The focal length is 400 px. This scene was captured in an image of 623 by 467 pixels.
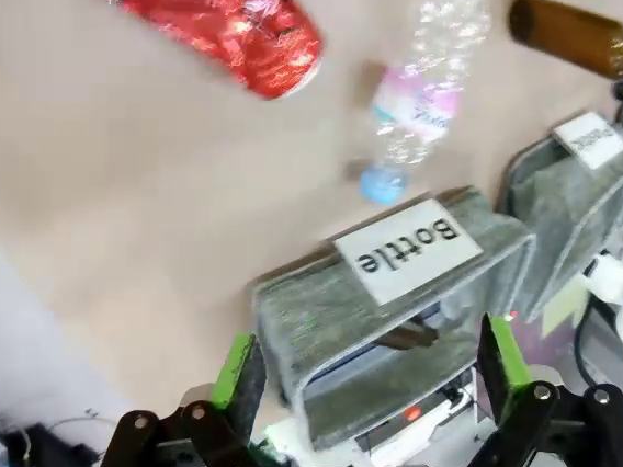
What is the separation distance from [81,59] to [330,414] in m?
0.433

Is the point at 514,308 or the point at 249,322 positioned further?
the point at 514,308

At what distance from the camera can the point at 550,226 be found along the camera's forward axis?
15.11 inches

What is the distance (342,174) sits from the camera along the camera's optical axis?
12.03 inches

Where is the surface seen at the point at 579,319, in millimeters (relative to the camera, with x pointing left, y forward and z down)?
(-1008, 1232, 324)

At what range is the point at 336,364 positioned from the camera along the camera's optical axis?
17.81 inches

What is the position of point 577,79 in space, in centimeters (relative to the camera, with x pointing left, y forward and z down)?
(-34.8, 40.8, -19.8)

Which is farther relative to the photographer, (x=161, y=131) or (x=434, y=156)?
(x=434, y=156)

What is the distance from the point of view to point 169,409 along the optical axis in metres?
0.365

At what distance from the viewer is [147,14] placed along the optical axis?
0.150 m

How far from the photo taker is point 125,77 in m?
0.190

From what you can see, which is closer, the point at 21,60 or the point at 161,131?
the point at 21,60

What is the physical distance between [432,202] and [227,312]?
212 millimetres

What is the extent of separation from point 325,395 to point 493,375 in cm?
38.0

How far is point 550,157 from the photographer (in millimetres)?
425

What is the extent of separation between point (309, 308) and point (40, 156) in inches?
8.53

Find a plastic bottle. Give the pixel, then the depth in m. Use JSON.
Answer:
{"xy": [429, 75], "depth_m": 0.232}

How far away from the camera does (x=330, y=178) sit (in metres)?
0.302
